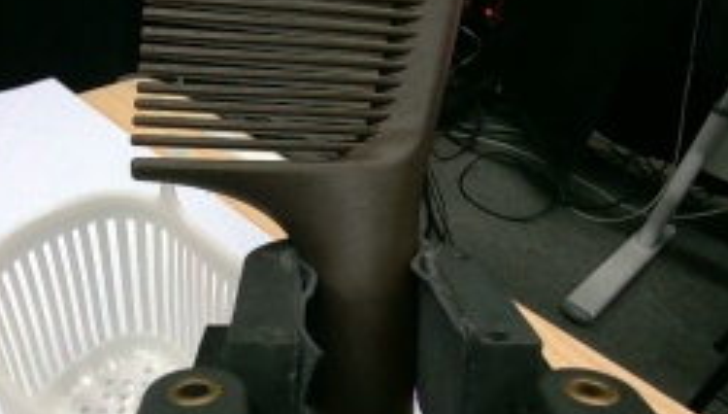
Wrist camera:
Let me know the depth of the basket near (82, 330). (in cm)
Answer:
Roughly 27.4 centimetres.
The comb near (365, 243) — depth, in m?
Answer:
Estimated at 0.092 metres.
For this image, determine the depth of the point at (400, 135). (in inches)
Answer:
3.8 inches from the camera.
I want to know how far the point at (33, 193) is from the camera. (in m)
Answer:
I'd estimate 0.391 metres.
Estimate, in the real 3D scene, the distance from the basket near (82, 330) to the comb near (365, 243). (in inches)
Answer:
About 9.0 inches apart.
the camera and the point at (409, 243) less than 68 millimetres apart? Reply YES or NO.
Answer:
NO
